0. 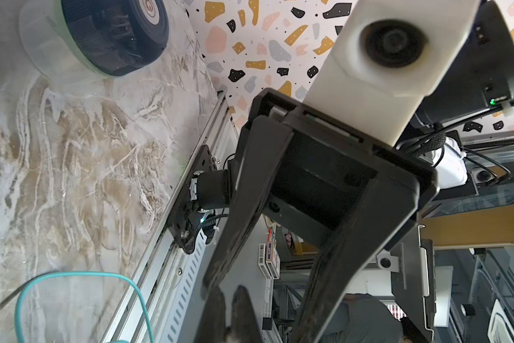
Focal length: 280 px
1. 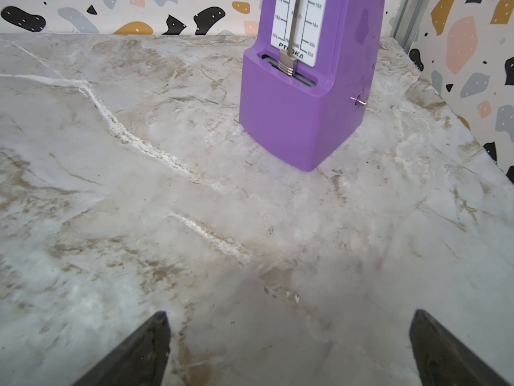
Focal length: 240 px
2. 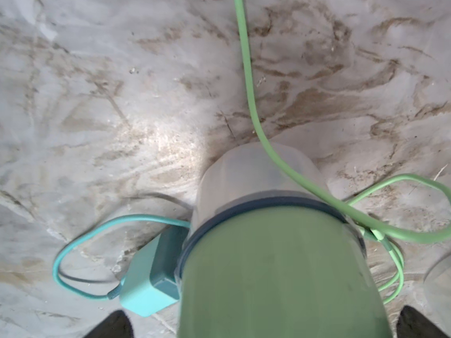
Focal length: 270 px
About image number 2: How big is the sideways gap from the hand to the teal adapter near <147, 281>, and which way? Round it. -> 7 centimeters left.
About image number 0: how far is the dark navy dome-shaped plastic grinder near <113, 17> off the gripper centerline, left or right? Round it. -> 9 centimeters left.
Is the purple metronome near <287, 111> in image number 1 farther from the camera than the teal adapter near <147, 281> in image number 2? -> Yes.
